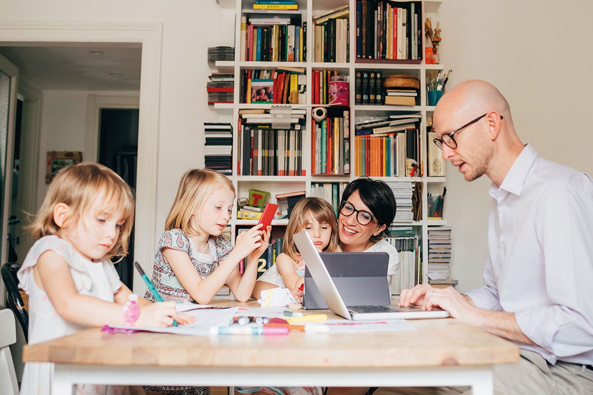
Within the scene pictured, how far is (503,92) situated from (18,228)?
4.88 metres

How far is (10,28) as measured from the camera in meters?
3.50

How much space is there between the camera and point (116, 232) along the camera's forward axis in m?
1.28

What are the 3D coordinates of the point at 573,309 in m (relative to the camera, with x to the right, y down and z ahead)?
(0.69, 0.28, 1.18)

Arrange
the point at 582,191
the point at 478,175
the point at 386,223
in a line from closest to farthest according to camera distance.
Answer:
1. the point at 582,191
2. the point at 478,175
3. the point at 386,223

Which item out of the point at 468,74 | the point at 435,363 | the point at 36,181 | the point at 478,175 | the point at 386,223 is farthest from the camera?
the point at 36,181

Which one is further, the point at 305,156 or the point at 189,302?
the point at 305,156

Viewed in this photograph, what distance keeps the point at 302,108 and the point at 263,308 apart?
2038 mm

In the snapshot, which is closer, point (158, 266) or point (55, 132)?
point (158, 266)

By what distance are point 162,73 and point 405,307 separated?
277 cm

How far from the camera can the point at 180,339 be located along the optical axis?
34.8 inches

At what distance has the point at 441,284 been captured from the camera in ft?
10.5

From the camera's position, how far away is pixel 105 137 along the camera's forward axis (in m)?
6.04

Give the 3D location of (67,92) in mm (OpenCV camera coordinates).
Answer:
(-2695, -1242, 5605)

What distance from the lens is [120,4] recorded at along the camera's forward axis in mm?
3555

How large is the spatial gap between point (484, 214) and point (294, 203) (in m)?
1.21

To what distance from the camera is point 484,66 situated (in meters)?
3.02

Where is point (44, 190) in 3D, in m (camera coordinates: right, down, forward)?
(-2.86, -0.08, 5.42)

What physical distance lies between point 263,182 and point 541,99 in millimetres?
1826

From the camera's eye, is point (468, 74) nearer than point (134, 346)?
No

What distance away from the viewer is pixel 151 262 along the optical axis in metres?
3.34

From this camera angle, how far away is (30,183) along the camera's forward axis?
206 inches

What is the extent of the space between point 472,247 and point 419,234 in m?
0.35
